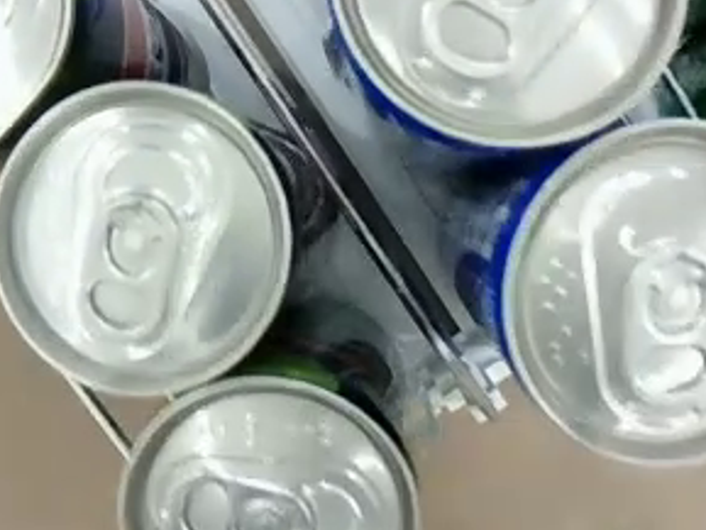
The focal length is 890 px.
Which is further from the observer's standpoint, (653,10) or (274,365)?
(274,365)

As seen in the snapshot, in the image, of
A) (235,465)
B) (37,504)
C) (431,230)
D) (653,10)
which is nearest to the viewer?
(653,10)

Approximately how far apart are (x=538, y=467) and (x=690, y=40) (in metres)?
0.140

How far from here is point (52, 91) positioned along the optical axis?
0.143m

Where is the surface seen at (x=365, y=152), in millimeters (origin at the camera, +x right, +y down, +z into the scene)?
(4, -33, 258)

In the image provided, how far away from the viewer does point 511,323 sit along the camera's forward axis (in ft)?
0.401

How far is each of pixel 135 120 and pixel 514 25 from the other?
63 mm

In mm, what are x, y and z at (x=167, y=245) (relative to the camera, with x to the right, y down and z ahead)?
(-30, -3, 141)

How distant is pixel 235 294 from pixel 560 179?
5.5 centimetres

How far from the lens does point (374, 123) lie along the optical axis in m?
0.257

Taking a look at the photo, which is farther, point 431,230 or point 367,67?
point 431,230

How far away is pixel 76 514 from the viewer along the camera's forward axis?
27.9 centimetres

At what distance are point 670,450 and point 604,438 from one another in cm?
1.1

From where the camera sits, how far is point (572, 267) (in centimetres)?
12.2

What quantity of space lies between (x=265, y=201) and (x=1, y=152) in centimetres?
5.0

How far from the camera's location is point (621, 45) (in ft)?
0.395

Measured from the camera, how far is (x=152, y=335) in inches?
5.63

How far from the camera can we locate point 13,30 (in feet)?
0.458

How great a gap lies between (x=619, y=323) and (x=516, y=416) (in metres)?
0.154

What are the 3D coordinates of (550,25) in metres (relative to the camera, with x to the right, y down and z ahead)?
(0.028, -0.034, 0.120)

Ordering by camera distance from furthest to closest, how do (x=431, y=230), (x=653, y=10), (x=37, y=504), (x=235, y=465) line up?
1. (x=37, y=504)
2. (x=431, y=230)
3. (x=235, y=465)
4. (x=653, y=10)

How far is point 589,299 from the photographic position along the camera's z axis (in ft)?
0.402
